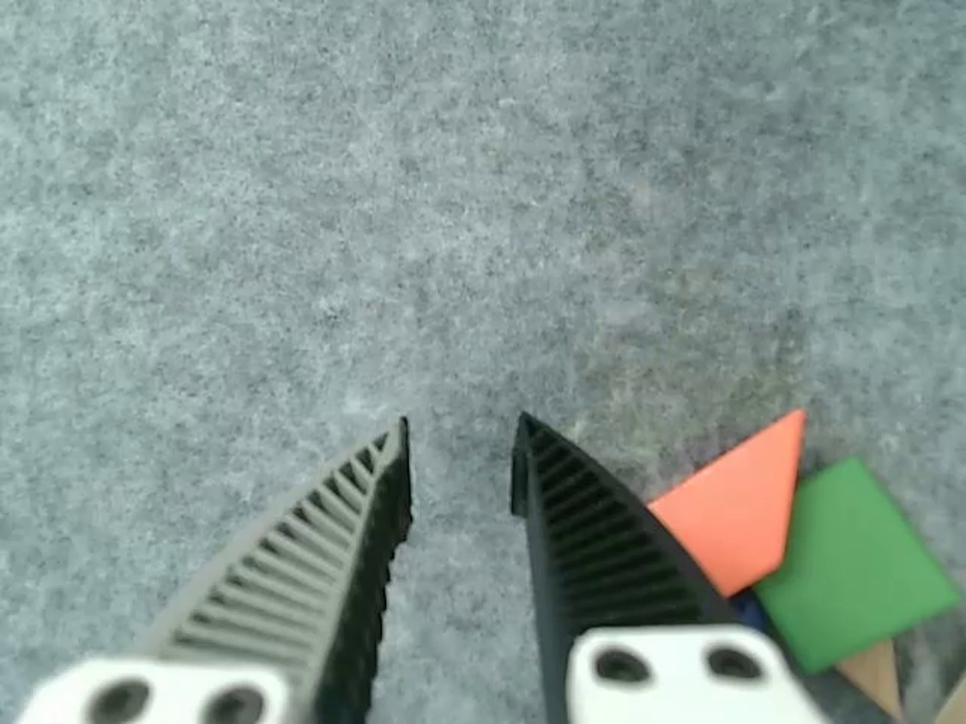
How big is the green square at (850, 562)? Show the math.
Physical size ≈ 3.4 cm
Edges: (771, 613), (908, 525)
Size in the image = √((908 − 771)² + (613 − 525)²) = 163 px
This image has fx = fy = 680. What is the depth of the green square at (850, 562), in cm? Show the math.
Distance from the camera = focal length × physical size ÷ size in the image = 680 × 3.4 ÷ 163 = 14.2 cm
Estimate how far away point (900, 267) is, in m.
0.172
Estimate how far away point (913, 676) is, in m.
0.159
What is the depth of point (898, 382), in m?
0.168
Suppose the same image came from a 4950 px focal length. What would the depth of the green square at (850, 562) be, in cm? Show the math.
Distance from the camera = focal length × physical size ÷ size in the image = 4950 × 3.4 ÷ 163 = 103.3 cm
